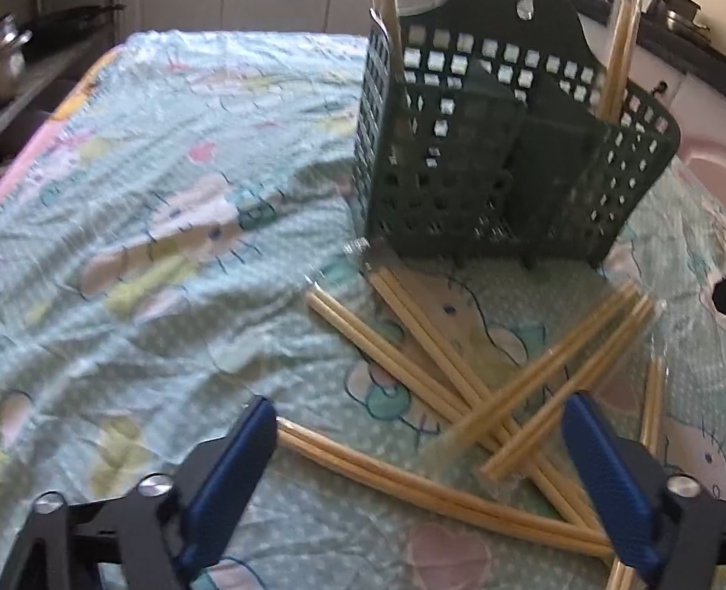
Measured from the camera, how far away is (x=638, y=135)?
0.177m

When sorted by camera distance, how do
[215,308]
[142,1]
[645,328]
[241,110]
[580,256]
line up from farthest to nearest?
[142,1]
[241,110]
[580,256]
[645,328]
[215,308]

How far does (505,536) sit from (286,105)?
0.359 m

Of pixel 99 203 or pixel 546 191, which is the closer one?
pixel 546 191

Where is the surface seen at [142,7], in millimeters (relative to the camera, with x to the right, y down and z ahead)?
(-874, -1067, 1127)

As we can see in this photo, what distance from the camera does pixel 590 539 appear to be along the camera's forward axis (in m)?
0.130

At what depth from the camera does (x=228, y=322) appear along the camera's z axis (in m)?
0.190

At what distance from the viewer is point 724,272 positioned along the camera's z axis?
0.286 m

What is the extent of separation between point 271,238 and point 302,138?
0.383ft

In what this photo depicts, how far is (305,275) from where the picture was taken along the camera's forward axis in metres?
0.217

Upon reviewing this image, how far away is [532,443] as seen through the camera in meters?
0.153

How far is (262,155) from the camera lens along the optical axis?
285mm

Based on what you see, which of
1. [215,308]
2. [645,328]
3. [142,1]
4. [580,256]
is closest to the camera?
[215,308]

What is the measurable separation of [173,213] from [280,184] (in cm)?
7.1

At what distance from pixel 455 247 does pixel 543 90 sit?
0.372ft

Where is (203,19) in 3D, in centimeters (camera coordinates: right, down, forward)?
(-63.9, -103.1, 124.9)

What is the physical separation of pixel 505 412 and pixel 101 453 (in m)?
0.171

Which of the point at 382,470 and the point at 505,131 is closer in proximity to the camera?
the point at 382,470

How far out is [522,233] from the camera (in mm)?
233

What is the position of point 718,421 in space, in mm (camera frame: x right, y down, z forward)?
(217, 80, 179)

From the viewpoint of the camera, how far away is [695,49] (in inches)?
16.02

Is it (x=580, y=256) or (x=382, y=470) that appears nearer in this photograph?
(x=382, y=470)

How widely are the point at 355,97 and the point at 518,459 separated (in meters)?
0.344
